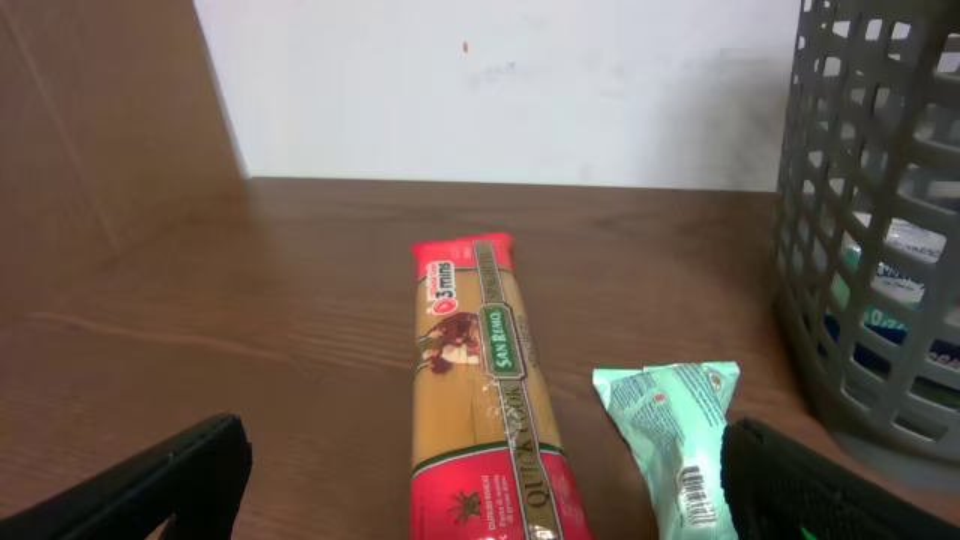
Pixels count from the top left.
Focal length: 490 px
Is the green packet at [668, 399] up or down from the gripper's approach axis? down
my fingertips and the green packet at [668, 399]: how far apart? 19.5 centimetres
